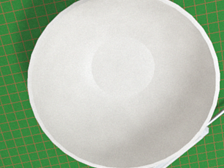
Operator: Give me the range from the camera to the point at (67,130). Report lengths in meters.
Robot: Close to 0.29 meters.
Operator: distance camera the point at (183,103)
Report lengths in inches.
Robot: Depth: 12 inches.
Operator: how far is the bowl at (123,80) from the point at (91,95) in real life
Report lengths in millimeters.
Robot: Close to 34 millimeters.
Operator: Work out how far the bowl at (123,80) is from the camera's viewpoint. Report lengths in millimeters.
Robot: 311 millimeters.
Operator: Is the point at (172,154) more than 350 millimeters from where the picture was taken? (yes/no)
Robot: no
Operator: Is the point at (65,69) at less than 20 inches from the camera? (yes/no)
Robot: yes
